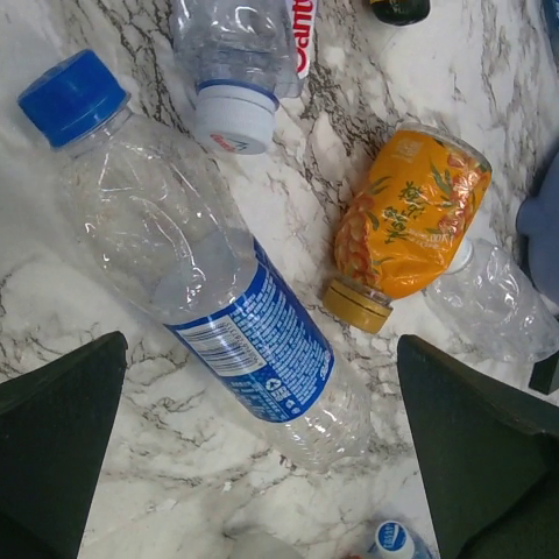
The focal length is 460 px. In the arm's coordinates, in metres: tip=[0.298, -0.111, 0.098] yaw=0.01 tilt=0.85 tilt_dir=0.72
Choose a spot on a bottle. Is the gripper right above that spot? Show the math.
Bottle: pixel (149, 214)
Going straight down, the gripper lands at: (204, 310)
Offset right in the picture: about -0.013 m
Offset up in the picture: about 0.037 m
Picture right, in the arm's axes = (cos(yaw), sin(yaw)) = (cos(0.01), sin(0.01)) = (1.000, 0.010)
Picture up, in the arm's axes = (-sin(yaw), cos(yaw)) = (-0.010, 1.000)
Move = offset right * picture right + offset up * picture up = -0.013 * (1.000, 0.010) + 0.037 * (-0.010, 1.000) = (-0.013, 0.037) m
New position = tip + move = (0.298, -0.111) + (-0.013, 0.037) = (0.285, -0.074) m
Distance to move = sqrt((-0.013)^2 + 0.037^2) = 0.039 m
Lined up (within 0.02 m)? 0.039 >= 0.02, so no
